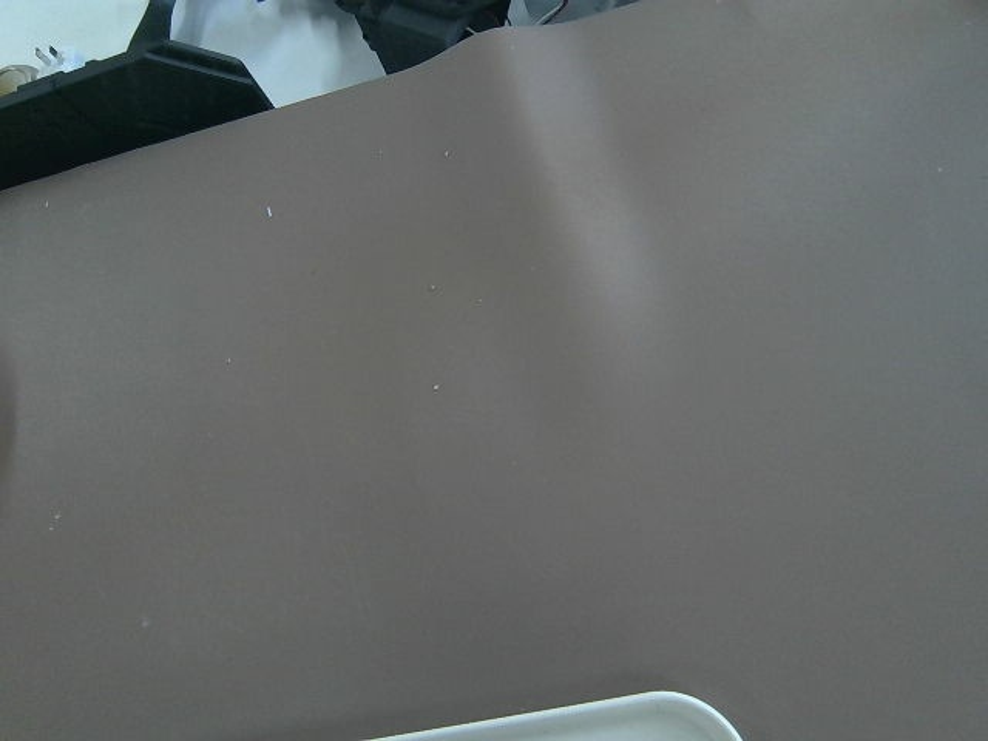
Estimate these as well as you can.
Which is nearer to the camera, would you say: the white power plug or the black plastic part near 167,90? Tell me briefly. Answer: The black plastic part sits closer.
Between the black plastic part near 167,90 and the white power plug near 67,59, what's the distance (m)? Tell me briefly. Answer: Roughly 0.208 m in a straight line.
